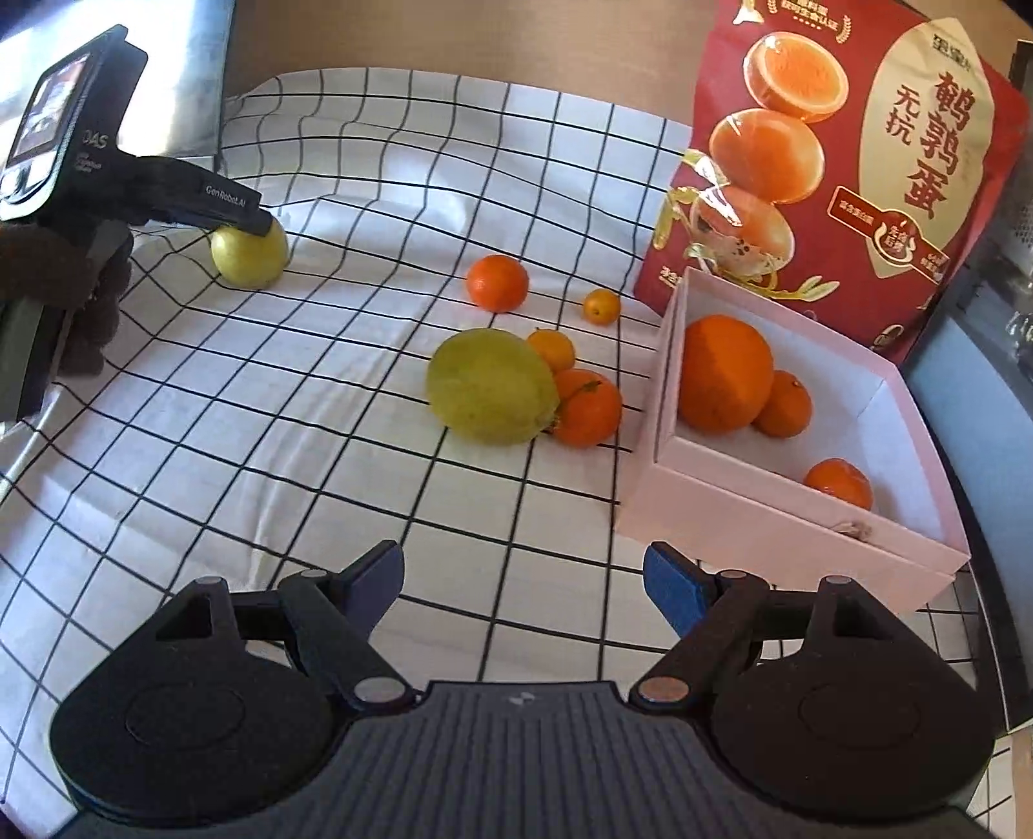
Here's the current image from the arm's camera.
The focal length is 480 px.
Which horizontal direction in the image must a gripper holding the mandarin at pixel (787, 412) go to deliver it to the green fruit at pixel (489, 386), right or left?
Left.
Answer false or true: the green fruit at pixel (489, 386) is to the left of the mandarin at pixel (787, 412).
True.
